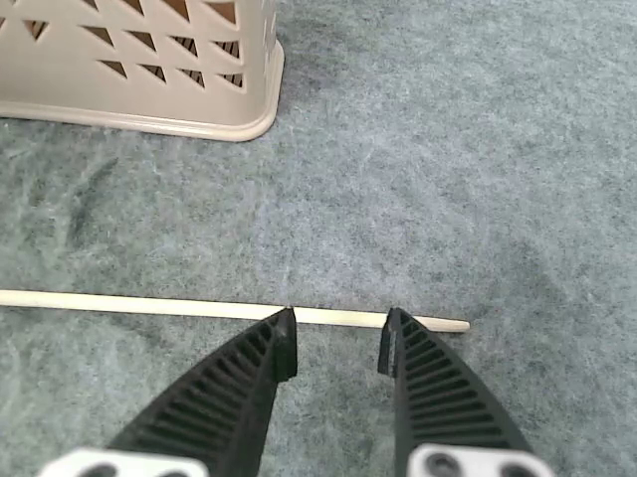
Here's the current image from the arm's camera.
- the bench at (x=449, y=148) depth beyond the spot at (x=495, y=322) (m): 0.03
- dist the bench at (x=449, y=148) to the spot at (x=98, y=367) (m): 0.17
- depth margin the spot at (x=143, y=180) over the spot at (x=109, y=362) (m): 0.03
- distance camera to the spot at (x=106, y=393) (m): 0.16
- camera depth of the spot at (x=1, y=158) (m): 0.20
- range the spot at (x=109, y=362) to the spot at (x=106, y=393) (m): 0.01
